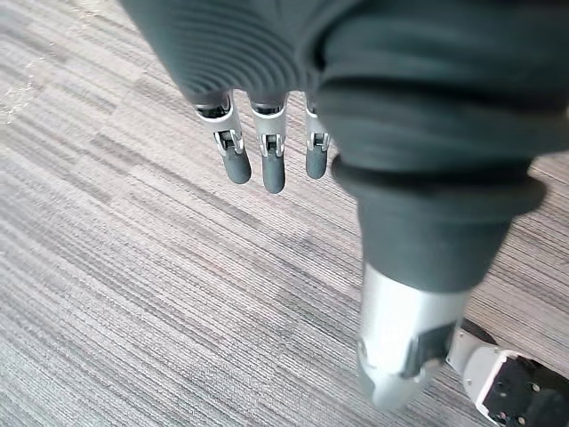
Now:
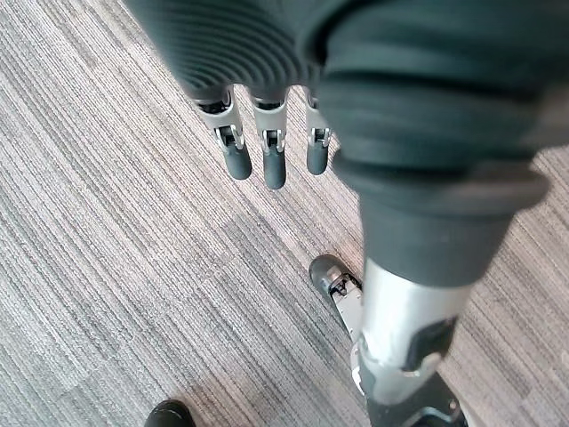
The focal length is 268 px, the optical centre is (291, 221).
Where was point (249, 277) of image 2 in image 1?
[317, 334]
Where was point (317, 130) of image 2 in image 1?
on the gripper
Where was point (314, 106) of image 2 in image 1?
on the gripper
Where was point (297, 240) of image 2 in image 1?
[348, 281]
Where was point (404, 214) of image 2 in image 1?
on the gripper
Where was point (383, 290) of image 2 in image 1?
on the gripper
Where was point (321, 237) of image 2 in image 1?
hidden
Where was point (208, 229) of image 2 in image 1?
[261, 303]
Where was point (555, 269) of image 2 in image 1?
out of view
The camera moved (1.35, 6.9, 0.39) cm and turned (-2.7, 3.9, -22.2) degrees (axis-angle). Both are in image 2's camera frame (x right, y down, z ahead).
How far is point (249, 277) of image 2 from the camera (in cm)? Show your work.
Same point in image 1: (317, 334)
Lens distortion: small
Without the rotation = (317, 334) rotated by (2.7, -3.9, 22.2) degrees = (257, 318)
Parallax in y = 318 - 277 = 41 px
Pixels from centre = 318 - 221 = 97 px
Depth = (focal length * move down - pixels from centre * move ahead) / parallax = (268 * 6.9 - 97 * 0.39) / 41 = (1849.2 - 37.83) / 41 = 1811.37 / 41 = 44.2 cm
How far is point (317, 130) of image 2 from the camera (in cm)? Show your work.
Same point in image 1: it moves with the camera, so can't triangulate
Depth by eye ~ 13.9 cm
